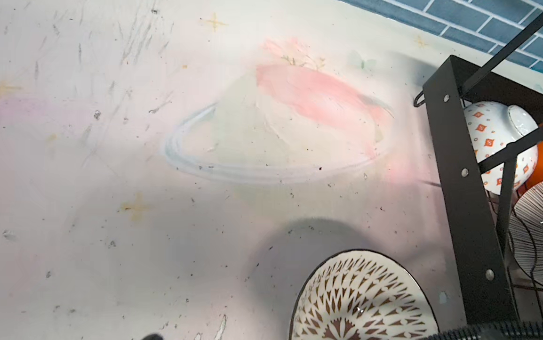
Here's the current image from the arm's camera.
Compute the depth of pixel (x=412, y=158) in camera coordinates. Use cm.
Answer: 36.8 cm.
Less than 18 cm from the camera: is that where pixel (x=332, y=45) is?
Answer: No.
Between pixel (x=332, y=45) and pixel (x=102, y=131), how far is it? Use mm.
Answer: 288 mm.
